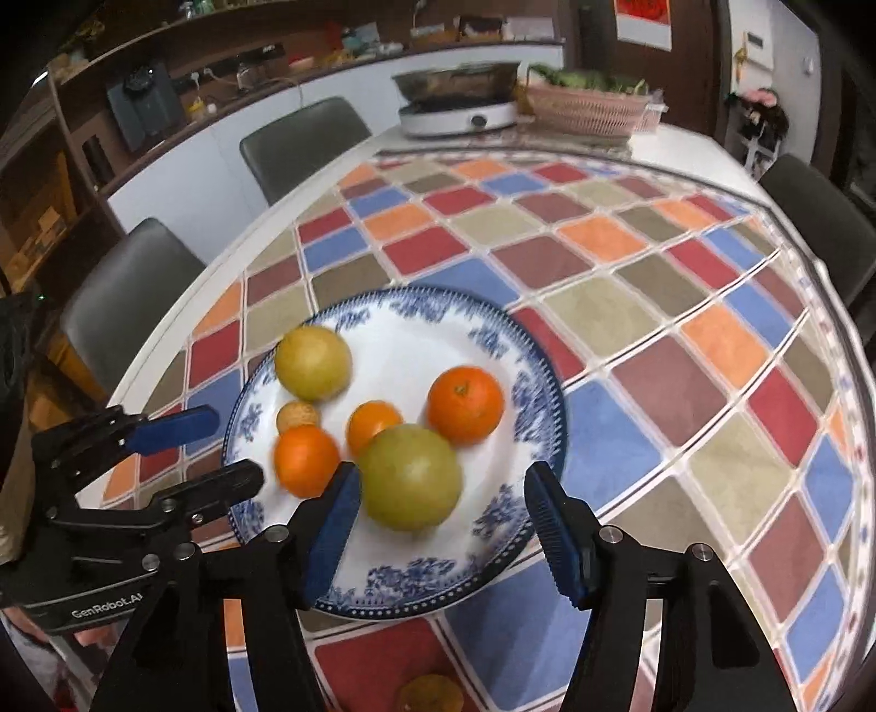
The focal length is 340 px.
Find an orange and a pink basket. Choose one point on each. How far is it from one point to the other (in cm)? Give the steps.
Orange: at (466, 401), depth ≈ 16.1 cm
Pink basket: at (585, 112), depth ≈ 37.7 cm
Offset in the image plane ≈ 48.3 cm
Depth offset = 37.7 - 16.1 = 21.6 cm
Total distance = sqrt(offset in the image plane^2 + depth offset^2) = sqrt(48.3^2 + 21.6^2) = 52.9 cm
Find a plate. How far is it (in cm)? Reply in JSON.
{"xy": [405, 334], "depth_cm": 23.0}
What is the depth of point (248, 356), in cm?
25.8
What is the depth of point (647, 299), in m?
0.222
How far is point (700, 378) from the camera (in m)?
0.177
